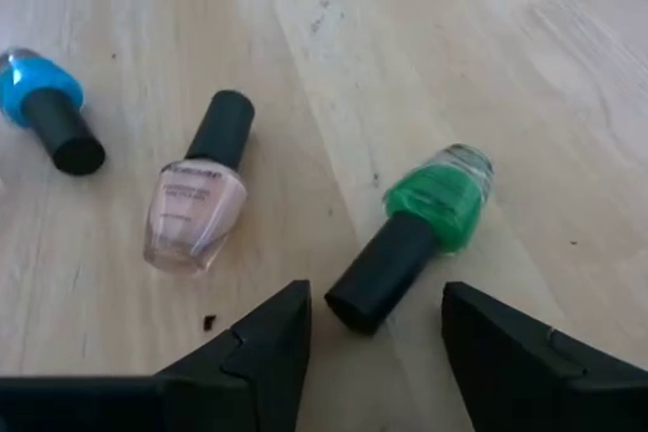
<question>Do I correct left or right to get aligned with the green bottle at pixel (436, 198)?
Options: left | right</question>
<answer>right</answer>
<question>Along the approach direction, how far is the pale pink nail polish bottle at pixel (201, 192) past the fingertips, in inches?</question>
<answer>0.5 inches</answer>
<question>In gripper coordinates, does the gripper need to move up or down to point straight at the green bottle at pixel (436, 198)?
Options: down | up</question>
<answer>up</answer>
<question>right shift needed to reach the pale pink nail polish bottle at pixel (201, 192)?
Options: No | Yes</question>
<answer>No</answer>
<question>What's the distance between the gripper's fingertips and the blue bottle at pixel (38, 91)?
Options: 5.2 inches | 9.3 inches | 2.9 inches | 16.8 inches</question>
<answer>5.2 inches</answer>
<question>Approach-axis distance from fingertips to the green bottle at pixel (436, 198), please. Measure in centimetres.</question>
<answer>0.6 centimetres</answer>
